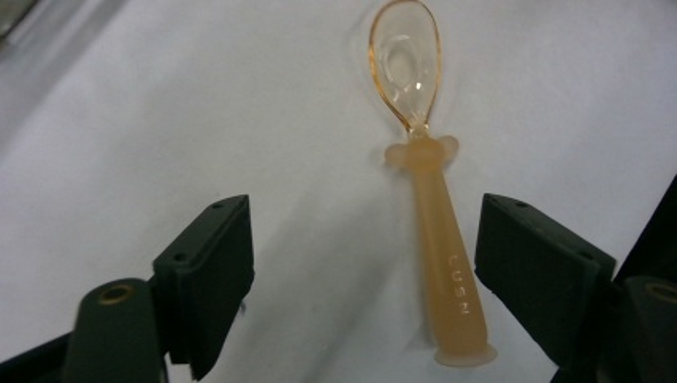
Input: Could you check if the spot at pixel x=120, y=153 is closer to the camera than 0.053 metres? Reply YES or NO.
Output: NO
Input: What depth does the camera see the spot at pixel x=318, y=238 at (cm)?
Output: 13.2 centimetres
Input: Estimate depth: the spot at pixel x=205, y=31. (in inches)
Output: 5.5 inches
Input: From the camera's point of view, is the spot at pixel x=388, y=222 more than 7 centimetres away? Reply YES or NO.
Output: YES
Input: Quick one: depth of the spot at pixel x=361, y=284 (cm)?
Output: 13.1 centimetres
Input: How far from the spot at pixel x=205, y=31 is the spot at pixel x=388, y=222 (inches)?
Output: 4.2 inches
